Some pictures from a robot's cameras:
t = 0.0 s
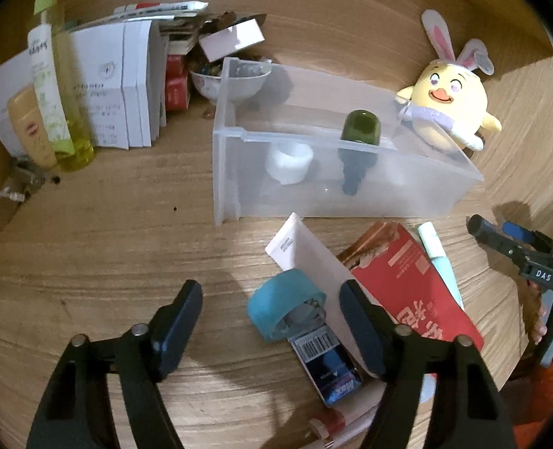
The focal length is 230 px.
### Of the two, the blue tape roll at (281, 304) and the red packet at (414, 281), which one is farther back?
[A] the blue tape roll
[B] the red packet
B

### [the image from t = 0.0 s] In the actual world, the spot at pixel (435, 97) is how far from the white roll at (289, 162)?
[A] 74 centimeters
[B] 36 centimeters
B

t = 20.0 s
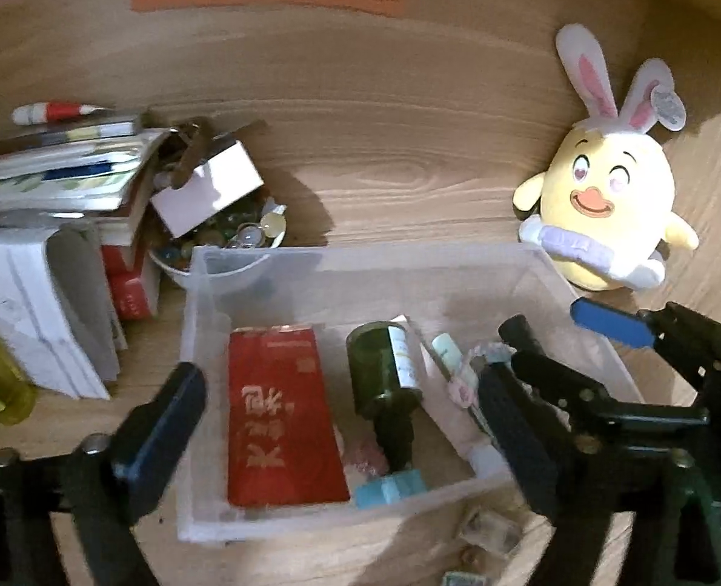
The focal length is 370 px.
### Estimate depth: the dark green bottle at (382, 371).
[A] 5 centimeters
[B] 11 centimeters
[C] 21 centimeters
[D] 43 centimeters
C

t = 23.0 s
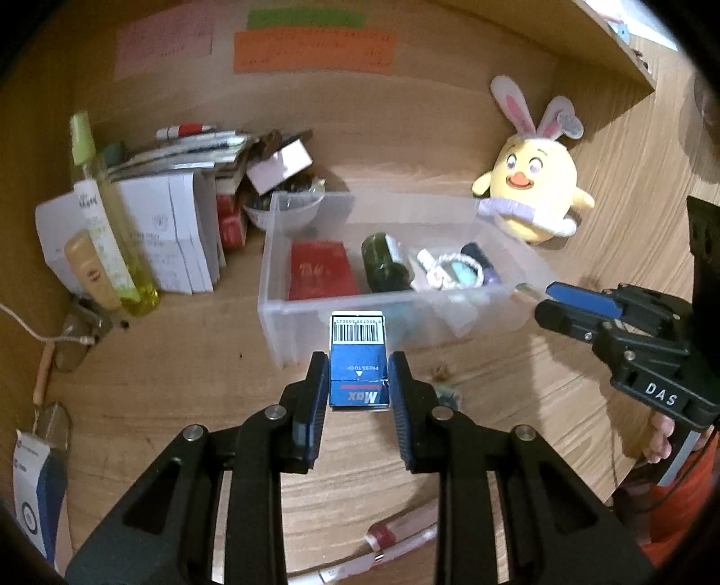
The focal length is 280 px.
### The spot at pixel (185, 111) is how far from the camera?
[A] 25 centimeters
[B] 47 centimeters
A

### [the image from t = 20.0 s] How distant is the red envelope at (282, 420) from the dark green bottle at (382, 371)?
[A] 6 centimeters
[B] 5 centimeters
A

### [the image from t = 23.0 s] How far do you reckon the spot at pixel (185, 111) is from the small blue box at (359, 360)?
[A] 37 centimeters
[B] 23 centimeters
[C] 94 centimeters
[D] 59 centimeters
A

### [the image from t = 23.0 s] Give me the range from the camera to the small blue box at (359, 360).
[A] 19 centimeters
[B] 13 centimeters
B

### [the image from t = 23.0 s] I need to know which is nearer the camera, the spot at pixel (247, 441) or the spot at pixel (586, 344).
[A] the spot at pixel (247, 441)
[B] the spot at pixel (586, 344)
A

